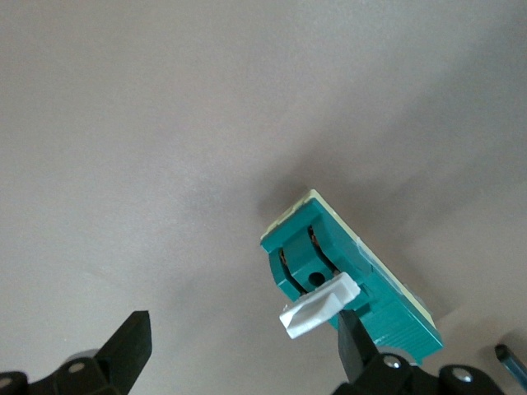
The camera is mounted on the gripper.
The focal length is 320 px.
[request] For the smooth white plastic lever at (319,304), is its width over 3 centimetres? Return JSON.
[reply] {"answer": false}
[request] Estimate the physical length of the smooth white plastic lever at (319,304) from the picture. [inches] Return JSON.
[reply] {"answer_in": 1.7}
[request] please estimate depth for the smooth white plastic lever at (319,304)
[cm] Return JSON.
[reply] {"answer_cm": 15.5}
